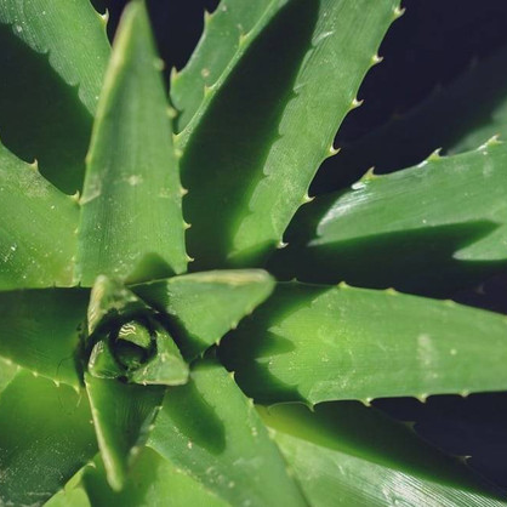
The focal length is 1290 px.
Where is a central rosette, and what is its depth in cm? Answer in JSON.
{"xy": [130, 340], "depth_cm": 54.9}
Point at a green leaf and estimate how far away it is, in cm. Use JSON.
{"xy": [15, 328], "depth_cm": 52.3}
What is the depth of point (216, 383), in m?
0.560
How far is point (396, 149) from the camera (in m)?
0.723
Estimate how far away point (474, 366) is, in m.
0.511
